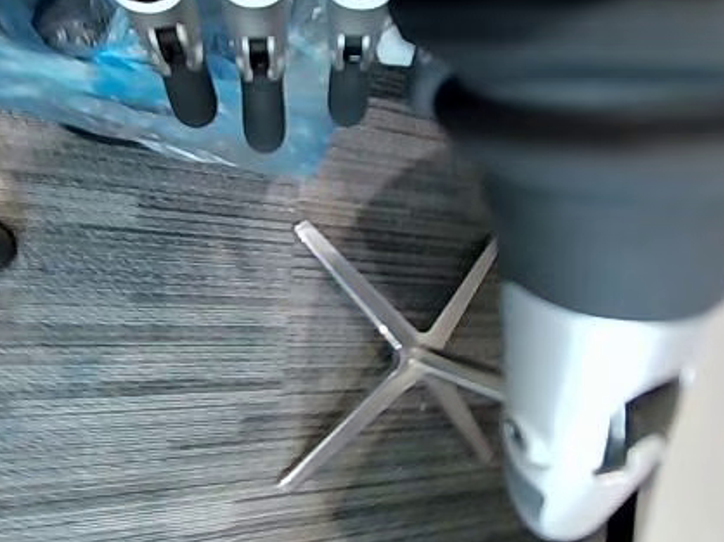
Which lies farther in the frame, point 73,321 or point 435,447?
point 435,447

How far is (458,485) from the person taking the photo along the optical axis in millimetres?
796

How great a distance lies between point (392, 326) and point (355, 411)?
118 mm

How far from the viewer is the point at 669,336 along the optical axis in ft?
0.367

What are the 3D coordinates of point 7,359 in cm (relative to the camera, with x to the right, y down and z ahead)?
(-35.3, 8.8, 50.4)

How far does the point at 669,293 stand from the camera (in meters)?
0.100

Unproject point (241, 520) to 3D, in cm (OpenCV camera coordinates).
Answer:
(-14.5, 29.7, 64.3)

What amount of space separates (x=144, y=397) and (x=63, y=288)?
0.486ft

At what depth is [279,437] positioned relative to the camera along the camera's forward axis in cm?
65.6

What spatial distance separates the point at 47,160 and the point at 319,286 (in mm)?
337

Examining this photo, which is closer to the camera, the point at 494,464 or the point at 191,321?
the point at 191,321

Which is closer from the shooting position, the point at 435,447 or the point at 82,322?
the point at 82,322

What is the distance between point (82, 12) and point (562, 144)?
0.515 metres

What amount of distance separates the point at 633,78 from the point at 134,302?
57.6 cm

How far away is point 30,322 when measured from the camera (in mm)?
511

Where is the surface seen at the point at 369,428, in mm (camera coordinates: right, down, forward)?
(9, 208, 717)

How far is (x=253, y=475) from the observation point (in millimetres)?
645

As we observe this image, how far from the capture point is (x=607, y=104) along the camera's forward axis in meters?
0.058

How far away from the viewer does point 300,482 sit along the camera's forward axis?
0.669m

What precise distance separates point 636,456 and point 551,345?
5.5cm

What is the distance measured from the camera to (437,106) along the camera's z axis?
75 millimetres
